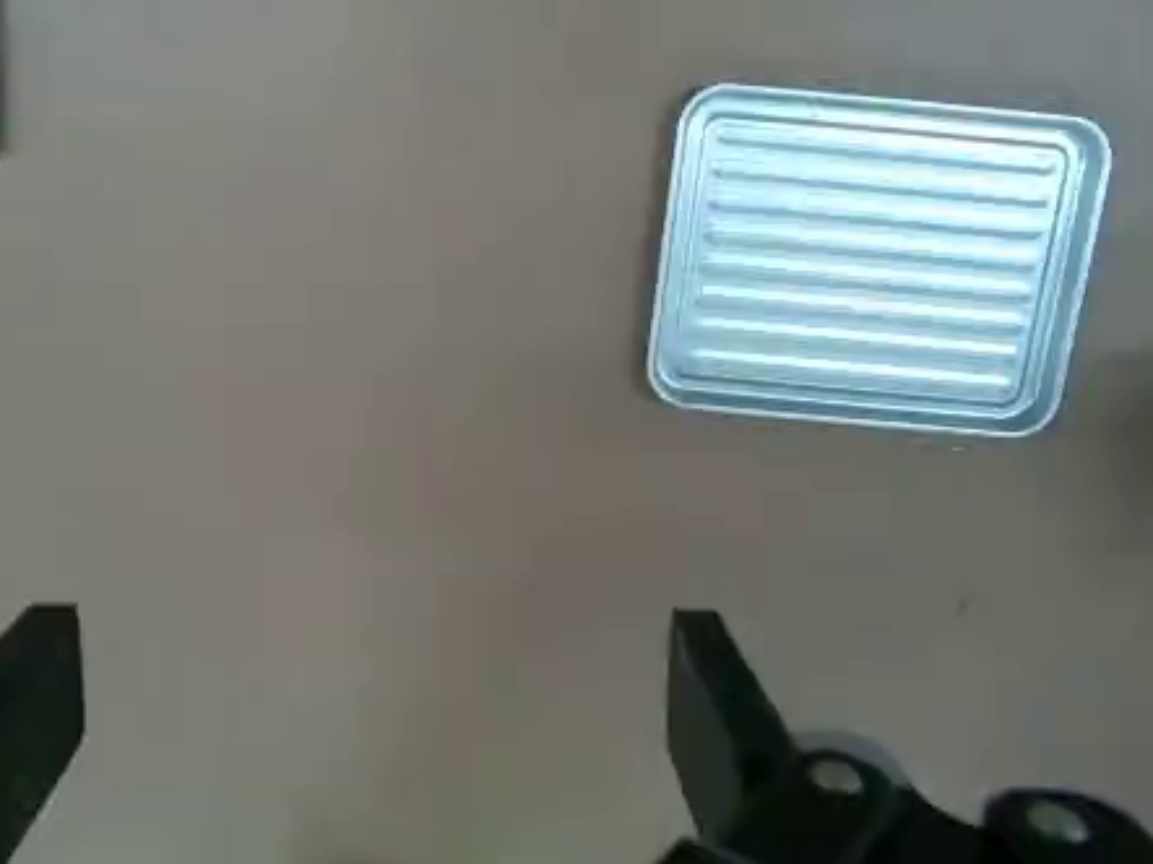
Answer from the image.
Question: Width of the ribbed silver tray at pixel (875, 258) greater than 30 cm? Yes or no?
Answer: No

